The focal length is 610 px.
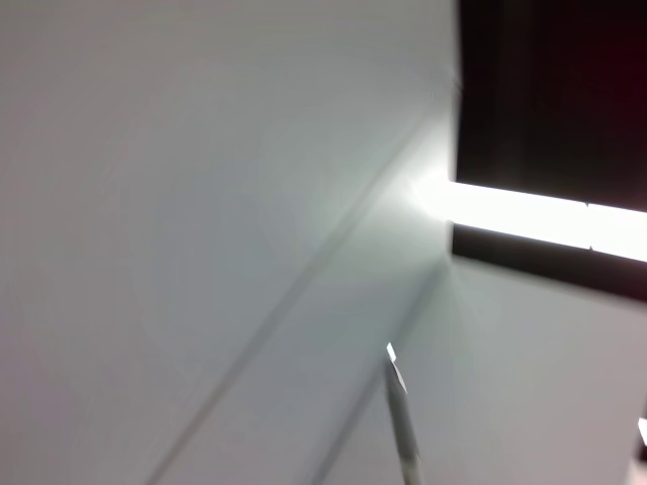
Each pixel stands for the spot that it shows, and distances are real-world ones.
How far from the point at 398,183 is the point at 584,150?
1.69m

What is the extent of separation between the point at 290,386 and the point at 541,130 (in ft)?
6.22

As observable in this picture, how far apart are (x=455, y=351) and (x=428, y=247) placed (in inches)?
7.29

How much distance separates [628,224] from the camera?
208.4 cm

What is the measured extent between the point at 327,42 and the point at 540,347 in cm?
65.5

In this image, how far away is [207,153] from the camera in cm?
49.4

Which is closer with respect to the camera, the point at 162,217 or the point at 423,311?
the point at 162,217

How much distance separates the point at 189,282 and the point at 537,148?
213.6cm

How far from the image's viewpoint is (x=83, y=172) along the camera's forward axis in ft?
1.31

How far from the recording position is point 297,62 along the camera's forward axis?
0.57 m

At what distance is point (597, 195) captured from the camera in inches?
94.29

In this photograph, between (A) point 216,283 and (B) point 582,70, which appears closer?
(A) point 216,283

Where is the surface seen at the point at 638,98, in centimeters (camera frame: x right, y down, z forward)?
(106.9, -48.9, 206.9)

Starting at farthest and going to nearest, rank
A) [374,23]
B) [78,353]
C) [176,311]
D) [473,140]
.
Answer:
[473,140] > [374,23] > [176,311] > [78,353]

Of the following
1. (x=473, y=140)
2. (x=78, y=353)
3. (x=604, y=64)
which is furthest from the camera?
(x=473, y=140)

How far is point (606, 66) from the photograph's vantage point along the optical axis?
80.77 inches

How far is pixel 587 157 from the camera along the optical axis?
230.7 cm

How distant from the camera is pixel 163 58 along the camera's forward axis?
42.9cm

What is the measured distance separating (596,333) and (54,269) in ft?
2.91

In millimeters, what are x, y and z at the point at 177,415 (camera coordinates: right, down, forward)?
(-126, 155, 560)

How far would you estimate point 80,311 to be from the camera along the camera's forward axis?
0.43m

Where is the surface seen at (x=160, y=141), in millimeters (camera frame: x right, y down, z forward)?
(-113, -75, 448)

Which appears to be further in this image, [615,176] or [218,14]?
[615,176]
